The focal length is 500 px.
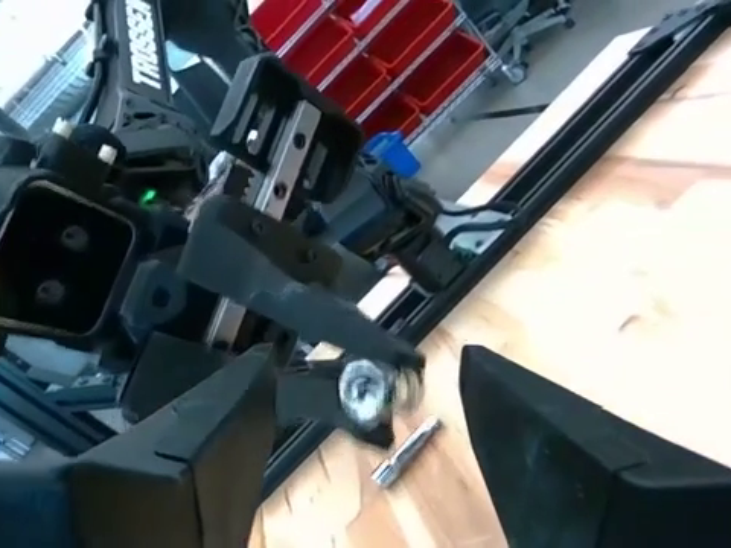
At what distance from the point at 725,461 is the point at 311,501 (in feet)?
1.072

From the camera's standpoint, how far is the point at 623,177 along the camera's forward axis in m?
0.461

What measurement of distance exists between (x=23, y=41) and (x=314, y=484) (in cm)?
431.3

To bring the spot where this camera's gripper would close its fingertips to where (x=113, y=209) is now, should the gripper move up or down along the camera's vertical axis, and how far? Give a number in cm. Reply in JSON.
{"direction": "up", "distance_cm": 4.1}

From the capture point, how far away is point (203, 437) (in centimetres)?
6.2

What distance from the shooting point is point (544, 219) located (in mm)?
505

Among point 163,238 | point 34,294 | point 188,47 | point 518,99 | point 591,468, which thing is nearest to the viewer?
point 591,468

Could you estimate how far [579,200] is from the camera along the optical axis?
1.595ft

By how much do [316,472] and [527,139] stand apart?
481 millimetres

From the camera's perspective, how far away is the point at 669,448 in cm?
6.7

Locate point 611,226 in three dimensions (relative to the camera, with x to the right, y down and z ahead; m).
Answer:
(0.204, -0.040, 0.427)

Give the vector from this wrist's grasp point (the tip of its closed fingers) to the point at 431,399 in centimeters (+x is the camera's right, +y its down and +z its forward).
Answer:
(5.6, 9.1, 32.5)

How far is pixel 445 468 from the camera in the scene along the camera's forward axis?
36.9cm

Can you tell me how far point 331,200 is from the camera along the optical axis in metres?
0.209

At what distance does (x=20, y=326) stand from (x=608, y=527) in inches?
6.27

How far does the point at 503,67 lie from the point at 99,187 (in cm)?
368.8

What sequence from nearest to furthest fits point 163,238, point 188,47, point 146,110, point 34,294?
point 34,294 < point 163,238 < point 146,110 < point 188,47

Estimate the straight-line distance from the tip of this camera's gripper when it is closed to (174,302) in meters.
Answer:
0.083

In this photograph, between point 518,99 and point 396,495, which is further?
point 518,99

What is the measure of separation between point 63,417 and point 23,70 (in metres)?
4.150

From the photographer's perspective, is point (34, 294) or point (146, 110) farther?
point (146, 110)

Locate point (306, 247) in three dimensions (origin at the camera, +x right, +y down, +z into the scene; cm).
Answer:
(-2.1, -0.9, 17.1)

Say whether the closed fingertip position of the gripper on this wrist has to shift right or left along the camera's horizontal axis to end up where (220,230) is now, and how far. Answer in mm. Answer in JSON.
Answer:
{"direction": "left", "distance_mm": 46}

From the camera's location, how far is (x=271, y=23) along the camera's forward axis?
3160 millimetres

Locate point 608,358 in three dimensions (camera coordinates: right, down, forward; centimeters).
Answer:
(15.9, 5.6, 33.8)

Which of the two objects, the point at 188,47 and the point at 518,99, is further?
the point at 518,99

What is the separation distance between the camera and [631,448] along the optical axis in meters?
0.066
